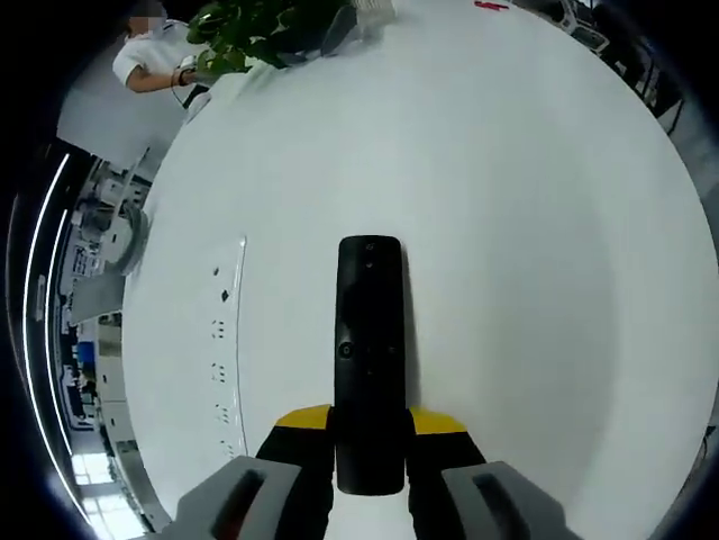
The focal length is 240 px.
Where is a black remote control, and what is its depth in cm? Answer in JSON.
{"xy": [371, 411], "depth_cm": 10.7}
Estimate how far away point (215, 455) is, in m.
0.19
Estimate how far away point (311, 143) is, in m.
0.20
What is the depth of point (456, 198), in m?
0.15
